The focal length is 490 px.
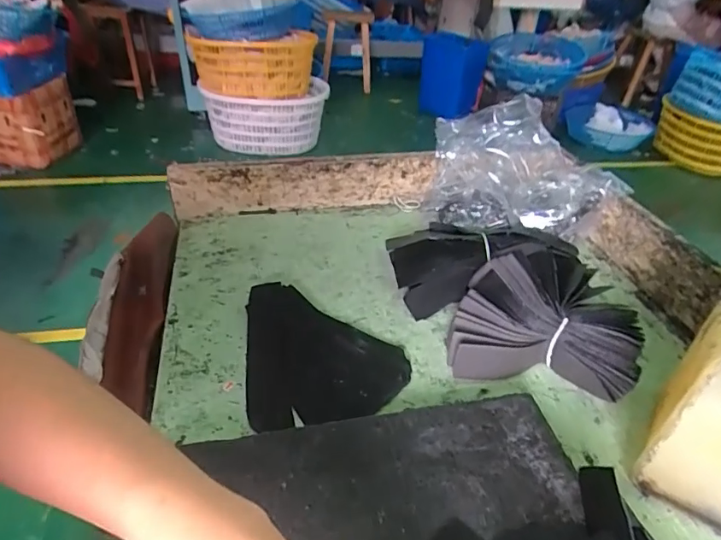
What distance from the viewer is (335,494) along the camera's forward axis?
332 millimetres

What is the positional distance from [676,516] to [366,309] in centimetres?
30.6

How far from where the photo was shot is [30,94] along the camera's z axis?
2118 mm

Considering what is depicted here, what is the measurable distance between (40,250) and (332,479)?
1.81 meters

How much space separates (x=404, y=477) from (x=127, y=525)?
18.6 cm

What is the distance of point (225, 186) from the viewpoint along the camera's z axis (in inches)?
24.72

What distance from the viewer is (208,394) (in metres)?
0.42

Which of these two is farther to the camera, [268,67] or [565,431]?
[268,67]

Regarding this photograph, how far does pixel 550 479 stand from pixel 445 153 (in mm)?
447

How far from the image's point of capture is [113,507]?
223mm

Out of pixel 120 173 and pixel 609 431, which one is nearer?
pixel 609 431

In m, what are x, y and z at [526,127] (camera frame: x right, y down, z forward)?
(0.226, -0.194, 0.667)

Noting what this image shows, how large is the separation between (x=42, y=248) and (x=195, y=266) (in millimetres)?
1521

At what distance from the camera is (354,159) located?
2.136 ft

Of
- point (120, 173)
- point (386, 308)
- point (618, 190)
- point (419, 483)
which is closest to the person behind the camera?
point (419, 483)

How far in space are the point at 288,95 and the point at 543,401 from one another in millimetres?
2473

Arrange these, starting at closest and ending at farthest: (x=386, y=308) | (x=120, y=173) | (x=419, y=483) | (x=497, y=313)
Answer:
(x=419, y=483) → (x=497, y=313) → (x=386, y=308) → (x=120, y=173)

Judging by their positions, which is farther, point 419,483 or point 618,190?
point 618,190

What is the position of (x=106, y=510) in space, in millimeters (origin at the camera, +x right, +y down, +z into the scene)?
(-116, 110, 225)

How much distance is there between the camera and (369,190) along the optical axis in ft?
2.26

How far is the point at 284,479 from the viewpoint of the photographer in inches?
13.32

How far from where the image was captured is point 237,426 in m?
0.40

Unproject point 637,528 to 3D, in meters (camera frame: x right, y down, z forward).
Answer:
(0.160, 0.149, 0.282)
